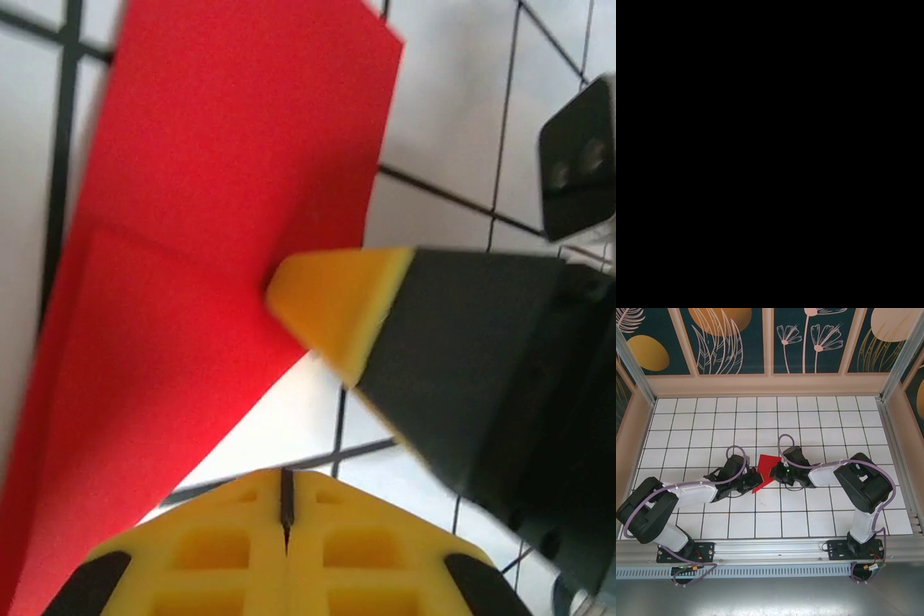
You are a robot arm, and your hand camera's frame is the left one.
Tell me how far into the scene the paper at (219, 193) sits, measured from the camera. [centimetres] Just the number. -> 12.7
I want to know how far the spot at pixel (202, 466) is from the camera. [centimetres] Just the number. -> 13.3
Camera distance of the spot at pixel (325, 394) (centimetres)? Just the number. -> 16.7
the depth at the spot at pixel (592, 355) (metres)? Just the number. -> 0.122
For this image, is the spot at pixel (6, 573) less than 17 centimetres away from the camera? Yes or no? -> Yes.
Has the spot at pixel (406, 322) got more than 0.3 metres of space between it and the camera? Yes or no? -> No.
